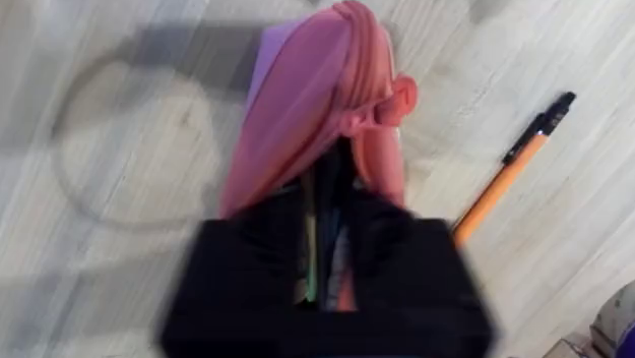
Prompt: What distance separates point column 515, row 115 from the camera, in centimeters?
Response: 26.2 cm

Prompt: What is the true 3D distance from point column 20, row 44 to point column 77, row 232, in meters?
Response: 0.120 m

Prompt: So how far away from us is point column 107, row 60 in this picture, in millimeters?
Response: 215 mm

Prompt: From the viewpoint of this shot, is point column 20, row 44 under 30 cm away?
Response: yes

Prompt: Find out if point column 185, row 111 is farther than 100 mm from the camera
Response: yes

